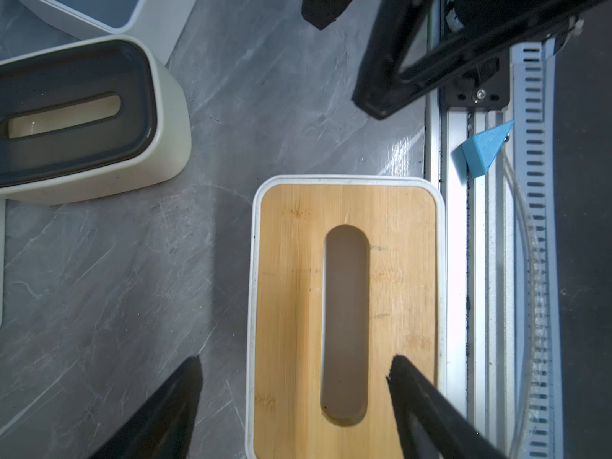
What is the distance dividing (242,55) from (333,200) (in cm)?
23.7

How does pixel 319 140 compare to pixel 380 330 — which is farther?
pixel 319 140

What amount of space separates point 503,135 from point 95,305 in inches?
18.33

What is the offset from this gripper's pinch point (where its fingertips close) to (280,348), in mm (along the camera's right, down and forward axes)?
(-13, 21, 67)

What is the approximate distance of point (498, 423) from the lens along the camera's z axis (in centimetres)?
27.3

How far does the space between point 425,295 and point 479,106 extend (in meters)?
0.23

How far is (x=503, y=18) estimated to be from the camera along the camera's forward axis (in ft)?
0.25

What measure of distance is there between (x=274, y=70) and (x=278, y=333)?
0.27 meters

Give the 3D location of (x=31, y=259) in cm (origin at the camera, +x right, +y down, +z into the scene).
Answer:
(-32.1, 3.3, 28.9)

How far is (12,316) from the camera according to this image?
28.6 cm

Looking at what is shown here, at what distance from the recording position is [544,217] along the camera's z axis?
28.3cm

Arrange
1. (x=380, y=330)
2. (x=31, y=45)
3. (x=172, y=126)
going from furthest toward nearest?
1. (x=31, y=45)
2. (x=172, y=126)
3. (x=380, y=330)

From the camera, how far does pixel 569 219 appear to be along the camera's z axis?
0.925ft

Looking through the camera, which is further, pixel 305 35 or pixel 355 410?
pixel 305 35

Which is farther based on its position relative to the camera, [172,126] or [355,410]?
[172,126]

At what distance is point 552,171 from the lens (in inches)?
11.23

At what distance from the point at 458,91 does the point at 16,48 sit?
0.53 m

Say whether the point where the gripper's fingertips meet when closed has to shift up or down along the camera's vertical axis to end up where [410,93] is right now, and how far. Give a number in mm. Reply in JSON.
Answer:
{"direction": "up", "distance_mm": 93}

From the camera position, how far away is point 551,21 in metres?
0.07

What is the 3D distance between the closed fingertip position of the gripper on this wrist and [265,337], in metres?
0.07

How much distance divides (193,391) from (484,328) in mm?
299

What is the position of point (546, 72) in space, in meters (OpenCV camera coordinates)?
(0.265, -0.163, 0.290)

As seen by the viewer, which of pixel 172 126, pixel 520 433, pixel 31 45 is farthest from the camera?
pixel 31 45

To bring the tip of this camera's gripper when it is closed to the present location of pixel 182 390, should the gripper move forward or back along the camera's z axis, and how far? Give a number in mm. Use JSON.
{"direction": "back", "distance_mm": 18}

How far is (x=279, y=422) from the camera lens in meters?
0.16

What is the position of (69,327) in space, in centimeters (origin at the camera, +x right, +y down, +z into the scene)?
(-27.0, 10.4, 28.4)

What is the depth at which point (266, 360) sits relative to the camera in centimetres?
16.3
